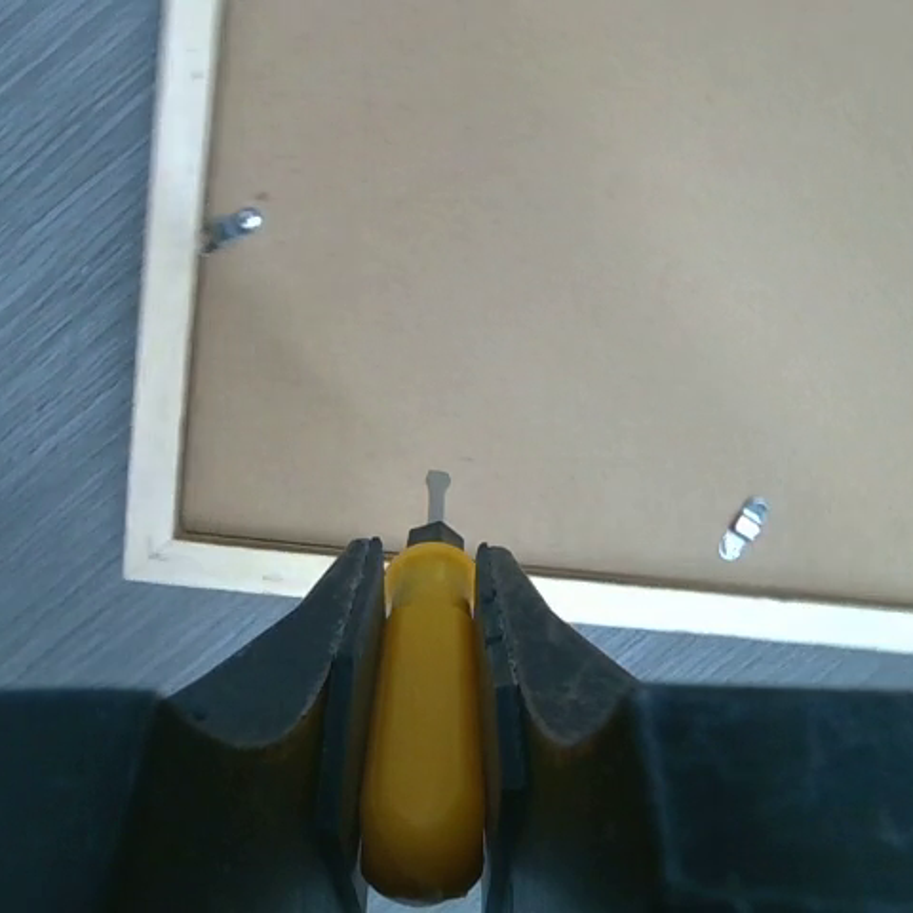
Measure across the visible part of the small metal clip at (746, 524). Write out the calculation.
Real size ≈ 2.4 cm
Endpoints: (724, 560), (762, 501)
Apparent size = √((762 − 724)² + (560 − 501)²) = 70 px
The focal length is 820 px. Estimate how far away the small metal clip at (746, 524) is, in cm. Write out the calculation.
Depth = focal length × real size ÷ apparent size = 820 × 2.4 ÷ 70 = 28.1 cm
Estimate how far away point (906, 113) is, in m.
0.268
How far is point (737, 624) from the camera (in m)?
0.290
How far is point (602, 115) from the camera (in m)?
0.260
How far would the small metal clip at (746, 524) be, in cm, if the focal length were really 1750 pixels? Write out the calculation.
Depth = focal length × real size ÷ apparent size = 1750 × 2.4 ÷ 70 = 60.0 cm
